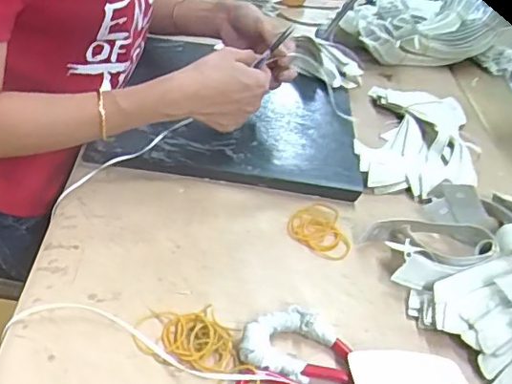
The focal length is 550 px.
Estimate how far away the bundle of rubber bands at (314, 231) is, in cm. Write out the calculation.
Opposite edges: (288, 233), (344, 233)
Real size: about 5.9 cm
Apparent size = 344 - 288 = 56 px
Depth = focal length * real size / apparent size = 550 * 5.9 / 56 = 57.9 cm
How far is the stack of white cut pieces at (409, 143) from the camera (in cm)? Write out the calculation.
Opposite edges: (354, 149), (479, 149)
Real size: about 16.2 cm
Apparent size = 479 - 354 = 125 px
Depth = focal length * real size / apparent size = 550 * 16.2 / 125 = 71.3 cm
